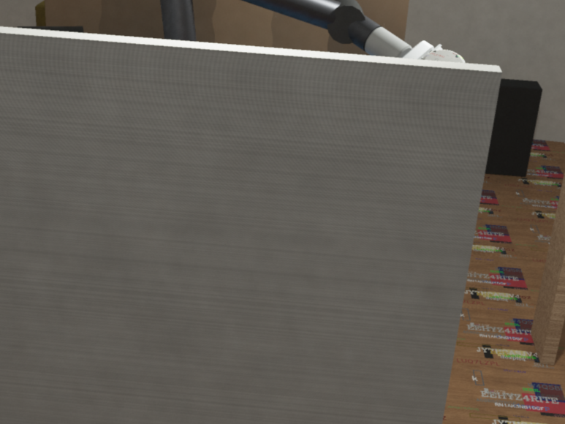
Find out if pixel (291, 14) is farther than 3 metres from the camera
True or false? Answer: false
Find out if pixel (407, 56) is farther than 0.7 metres from the camera
True or false? Answer: true
Find out if pixel (278, 34) is farther than 3 metres from the camera
True or false? Answer: false
Find out if pixel (397, 317) is farther than 2 metres from the camera
True or false? Answer: false
Find out if pixel (324, 42) is farther than 1 metre from the camera
True or false? Answer: true
Find out if pixel (337, 31) is farther than 3 metres from the camera
True or false? Answer: false
